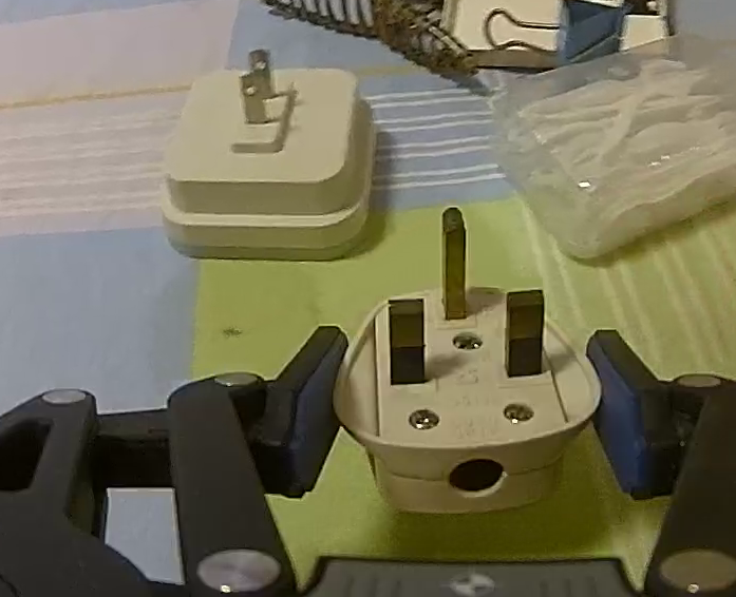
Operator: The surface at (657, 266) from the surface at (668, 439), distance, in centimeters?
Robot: 12.7
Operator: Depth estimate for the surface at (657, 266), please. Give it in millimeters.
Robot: 219
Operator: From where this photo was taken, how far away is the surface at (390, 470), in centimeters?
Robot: 13.3
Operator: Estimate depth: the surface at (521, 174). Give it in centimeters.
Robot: 23.5
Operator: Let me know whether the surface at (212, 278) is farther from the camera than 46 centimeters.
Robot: No
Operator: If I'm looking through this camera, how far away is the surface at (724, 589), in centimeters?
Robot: 6.0
